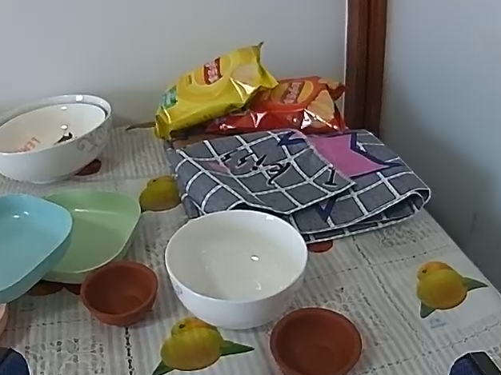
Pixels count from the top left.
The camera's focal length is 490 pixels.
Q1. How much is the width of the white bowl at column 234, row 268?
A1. about 0.119 m

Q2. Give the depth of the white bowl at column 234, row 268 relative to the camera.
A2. about 0.460 m

